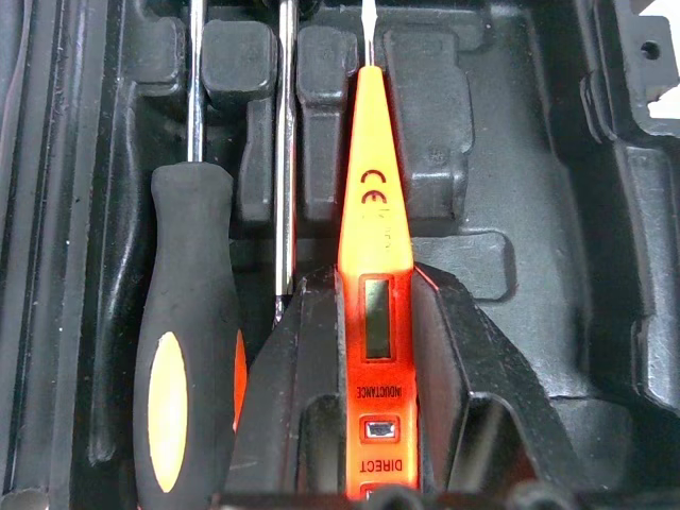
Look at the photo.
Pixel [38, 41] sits 9.4 cm from the camera.
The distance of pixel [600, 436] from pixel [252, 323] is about 9.1 cm.
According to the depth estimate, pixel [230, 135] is 10.9 cm from the camera.
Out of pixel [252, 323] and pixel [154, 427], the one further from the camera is pixel [252, 323].
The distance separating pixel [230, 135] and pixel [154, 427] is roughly 7.1 cm.
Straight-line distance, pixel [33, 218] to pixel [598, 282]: 13.3 cm.
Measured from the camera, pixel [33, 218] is 8.7 cm away.
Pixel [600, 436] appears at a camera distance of 10.3 cm.
